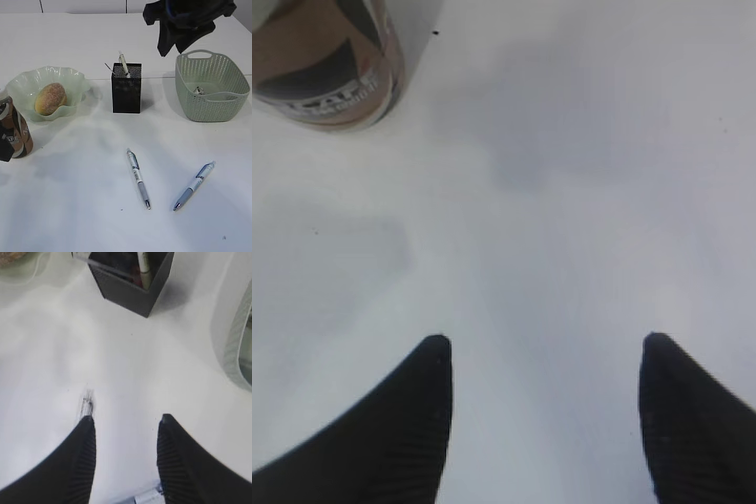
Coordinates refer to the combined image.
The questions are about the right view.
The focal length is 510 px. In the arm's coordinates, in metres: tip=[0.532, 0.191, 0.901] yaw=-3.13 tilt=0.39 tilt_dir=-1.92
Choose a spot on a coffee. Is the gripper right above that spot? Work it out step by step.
Coffee: pixel (312, 63)
Spot straight below the gripper: (505, 299)
Gap right in the image ≈ -0.062 m
Gap up in the image ≈ 0.080 m
Image right, in the arm's axes = (cos(yaw), sin(yaw)) = (cos(-3.13), sin(-3.13)) = (-1.000, -0.012)
Image up, in the arm's axes = (-sin(yaw), cos(yaw)) = (0.012, -1.000)
Move = gap right * image right + gap up * image up = -0.062 * (-1.000, -0.012) + 0.080 * (0.012, -1.000) = (0.063, -0.079) m
New position = tip + move = (0.532, 0.191) + (0.063, -0.079) = (0.595, 0.112) m
Distance to move = sqrt(0.063^2 + (-0.079)^2) = 0.101 m
Lined up (within 0.02 m)? 0.101 >= 0.02, so no
